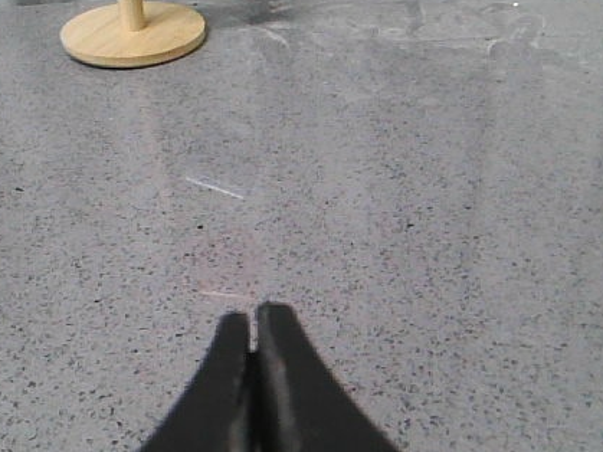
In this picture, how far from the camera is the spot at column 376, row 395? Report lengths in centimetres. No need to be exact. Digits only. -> 30
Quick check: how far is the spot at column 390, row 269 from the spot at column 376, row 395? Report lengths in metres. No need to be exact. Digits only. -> 0.08
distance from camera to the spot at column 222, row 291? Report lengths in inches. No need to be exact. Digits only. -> 14
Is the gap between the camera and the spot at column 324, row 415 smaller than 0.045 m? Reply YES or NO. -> NO
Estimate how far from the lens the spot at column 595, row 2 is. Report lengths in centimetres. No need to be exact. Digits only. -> 64
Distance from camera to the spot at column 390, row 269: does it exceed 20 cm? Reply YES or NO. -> YES
